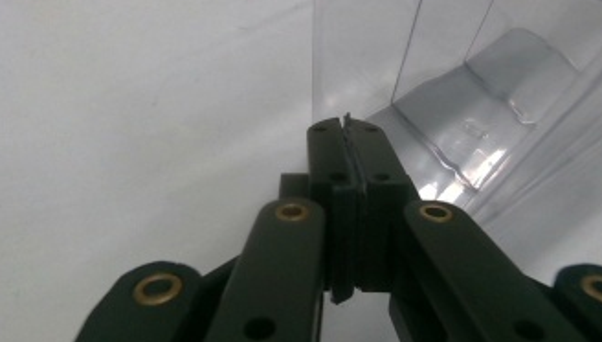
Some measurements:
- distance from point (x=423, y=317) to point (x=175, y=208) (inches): 3.7
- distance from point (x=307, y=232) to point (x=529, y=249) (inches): 3.9
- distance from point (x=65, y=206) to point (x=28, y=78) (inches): 2.6
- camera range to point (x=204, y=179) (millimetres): 147
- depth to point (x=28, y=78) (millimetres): 171
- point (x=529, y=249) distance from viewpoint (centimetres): 13.3
